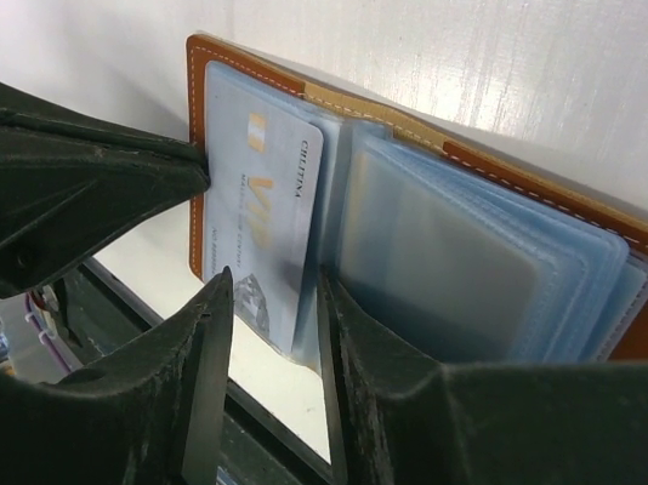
<question>At what distance from the camera does the silvery pale-blue VIP card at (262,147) appear? No need to be exact.</question>
<answer>Roughly 146mm.</answer>
<question>How far sideways must you move the gripper to be aligned with the silvery pale-blue VIP card? No need to be exact.</question>
<answer>3mm left, approximately.</answer>
